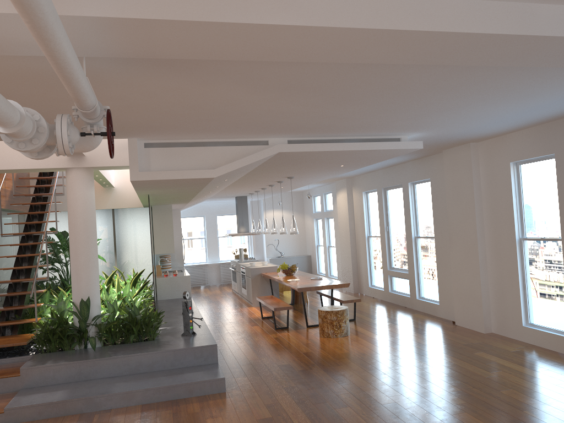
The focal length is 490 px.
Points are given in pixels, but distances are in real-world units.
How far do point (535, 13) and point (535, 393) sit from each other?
350 centimetres

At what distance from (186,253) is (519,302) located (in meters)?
10.5

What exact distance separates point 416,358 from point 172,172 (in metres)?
3.60

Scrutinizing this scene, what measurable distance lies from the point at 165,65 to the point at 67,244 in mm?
7127

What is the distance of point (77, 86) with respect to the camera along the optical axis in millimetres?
2148

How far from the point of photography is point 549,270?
5936 mm

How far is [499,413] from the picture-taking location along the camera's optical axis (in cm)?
412

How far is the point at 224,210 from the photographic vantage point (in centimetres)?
1526

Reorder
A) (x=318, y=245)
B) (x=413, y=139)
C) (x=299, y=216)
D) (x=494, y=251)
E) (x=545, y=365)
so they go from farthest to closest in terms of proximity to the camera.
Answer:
(x=299, y=216) → (x=318, y=245) → (x=494, y=251) → (x=413, y=139) → (x=545, y=365)

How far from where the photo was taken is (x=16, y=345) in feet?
18.7

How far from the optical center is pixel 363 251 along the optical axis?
11.1 metres

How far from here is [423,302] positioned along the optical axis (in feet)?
28.5

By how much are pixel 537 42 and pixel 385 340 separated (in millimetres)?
4963

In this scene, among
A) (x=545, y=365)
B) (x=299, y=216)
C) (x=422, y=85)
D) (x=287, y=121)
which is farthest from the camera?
(x=299, y=216)

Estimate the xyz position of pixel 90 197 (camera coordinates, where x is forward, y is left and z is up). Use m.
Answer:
(6.07, 2.38, 0.17)

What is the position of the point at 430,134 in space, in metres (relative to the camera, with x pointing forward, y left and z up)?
(6.00, -1.83, 0.95)

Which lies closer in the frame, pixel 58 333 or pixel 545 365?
pixel 545 365

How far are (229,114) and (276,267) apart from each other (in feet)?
21.7

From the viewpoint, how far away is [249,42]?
2.43 meters

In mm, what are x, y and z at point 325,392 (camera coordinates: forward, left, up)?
(4917, -435, -1822)

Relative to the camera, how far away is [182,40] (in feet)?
7.71

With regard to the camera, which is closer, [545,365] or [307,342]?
[545,365]

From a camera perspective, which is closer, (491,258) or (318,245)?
(491,258)
